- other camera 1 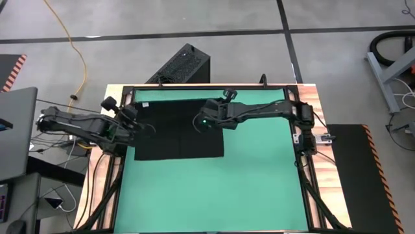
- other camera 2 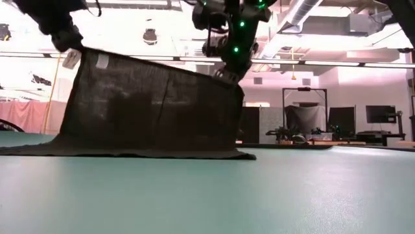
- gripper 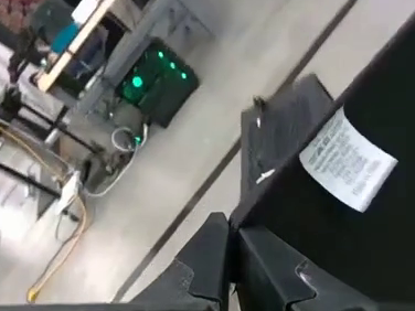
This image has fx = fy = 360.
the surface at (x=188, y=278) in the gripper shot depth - 2.6 inches
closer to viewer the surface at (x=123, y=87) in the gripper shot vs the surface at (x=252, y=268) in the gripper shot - The surface at (x=252, y=268) in the gripper shot
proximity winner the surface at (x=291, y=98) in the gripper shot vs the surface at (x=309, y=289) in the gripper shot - The surface at (x=309, y=289) in the gripper shot
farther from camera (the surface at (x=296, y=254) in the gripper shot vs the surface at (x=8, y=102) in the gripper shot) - The surface at (x=8, y=102) in the gripper shot
